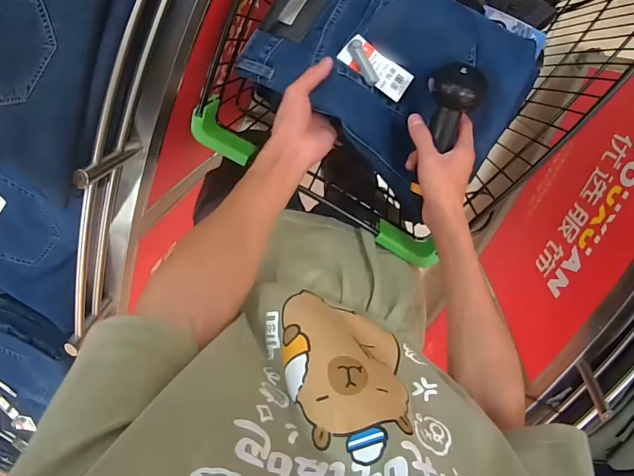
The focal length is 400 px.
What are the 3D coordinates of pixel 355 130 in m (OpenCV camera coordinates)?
(0.043, -0.121, 0.438)

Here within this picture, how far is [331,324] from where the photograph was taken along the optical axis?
1.047ft

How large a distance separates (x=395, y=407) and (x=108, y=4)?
0.426m

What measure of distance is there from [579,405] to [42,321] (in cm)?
94.0

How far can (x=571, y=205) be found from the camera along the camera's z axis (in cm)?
78.0

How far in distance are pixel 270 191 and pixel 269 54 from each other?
172 millimetres

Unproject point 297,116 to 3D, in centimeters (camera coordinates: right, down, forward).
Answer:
(-2.0, -12.8, 40.6)

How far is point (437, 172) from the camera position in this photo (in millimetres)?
395

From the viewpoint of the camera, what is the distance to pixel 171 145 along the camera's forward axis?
71.2cm

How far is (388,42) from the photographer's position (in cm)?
44.8

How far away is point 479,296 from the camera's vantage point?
1.220 ft

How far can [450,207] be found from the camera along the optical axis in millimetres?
393

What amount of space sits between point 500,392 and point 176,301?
307 mm

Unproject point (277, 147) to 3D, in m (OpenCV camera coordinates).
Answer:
(-0.039, -0.093, 0.401)

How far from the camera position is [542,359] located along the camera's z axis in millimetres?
682

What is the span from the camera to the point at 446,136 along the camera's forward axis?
0.412 meters

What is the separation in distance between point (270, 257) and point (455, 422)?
258mm
